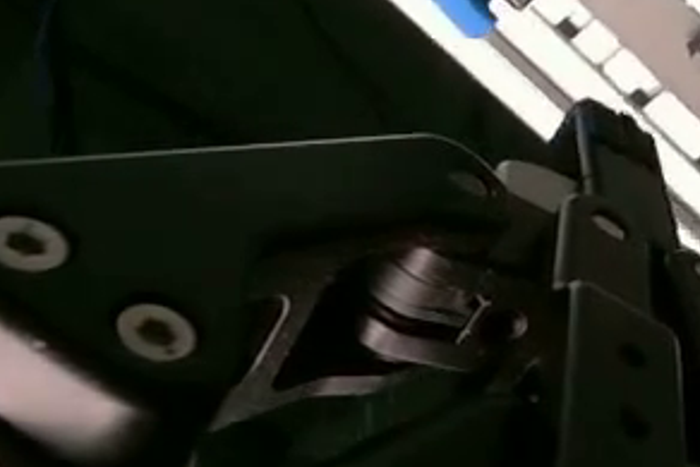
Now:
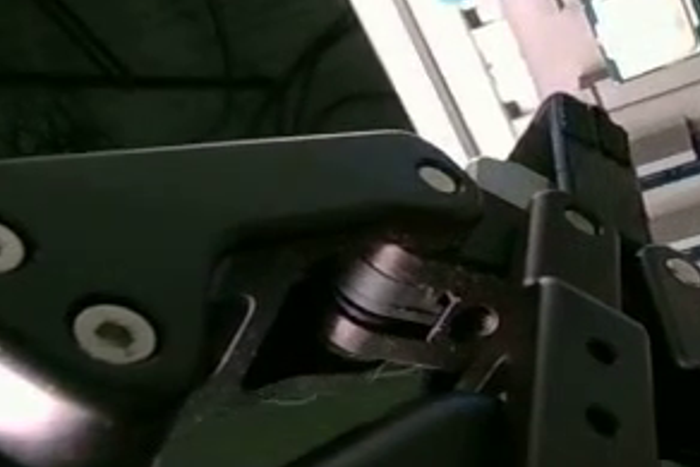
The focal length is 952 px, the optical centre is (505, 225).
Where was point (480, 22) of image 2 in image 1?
[577, 29]
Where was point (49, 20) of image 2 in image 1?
hidden
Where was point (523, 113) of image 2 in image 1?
[649, 98]
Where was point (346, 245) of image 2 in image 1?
moved
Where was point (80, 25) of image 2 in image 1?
hidden
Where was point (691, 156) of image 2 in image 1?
out of view
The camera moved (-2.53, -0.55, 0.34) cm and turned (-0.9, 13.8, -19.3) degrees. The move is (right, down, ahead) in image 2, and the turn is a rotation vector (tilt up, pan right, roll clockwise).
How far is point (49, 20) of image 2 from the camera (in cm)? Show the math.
In image 1: hidden, so can't triangulate
Estimated depth ≈ 123.3 cm
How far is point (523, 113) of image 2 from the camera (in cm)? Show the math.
In image 1: (649, 98)
Lens distortion: small
Corrected for the turn = (649, 98) rotated by (0.9, -13.8, 19.3) degrees = (459, 101)
Disparity in x = 459 - 523 = -64 px
Pixels from centre = 459 - 505 = -46 px
Depth = (focal length * move right - pixels from centre * move ahead) / disparity = (952 * (-2.53) - (-46) * 0.34) / (-64) = (-2408.56 - (-15.64)) / (-64) = -2392.92 / (-64) = 37.4 cm
